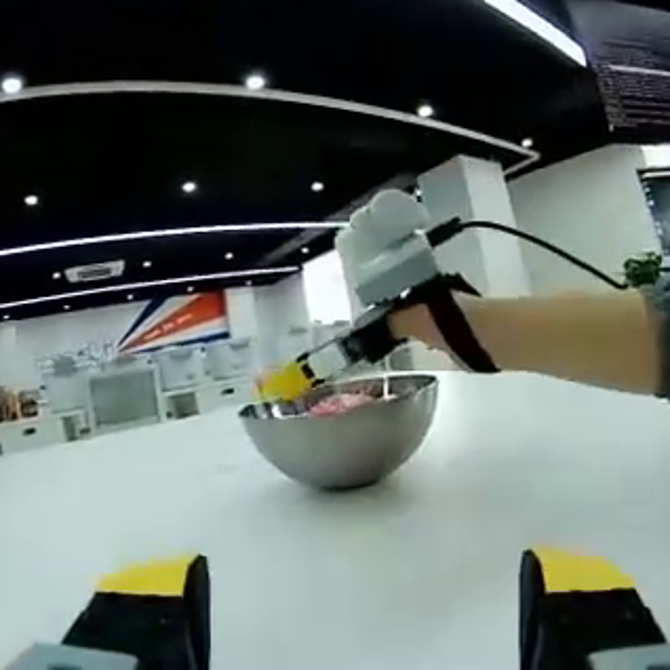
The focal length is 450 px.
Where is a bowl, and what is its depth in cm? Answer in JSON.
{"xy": [357, 447], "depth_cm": 35.8}
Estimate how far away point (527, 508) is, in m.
0.30
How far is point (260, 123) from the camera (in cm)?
347.4
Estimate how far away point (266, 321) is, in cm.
646.5
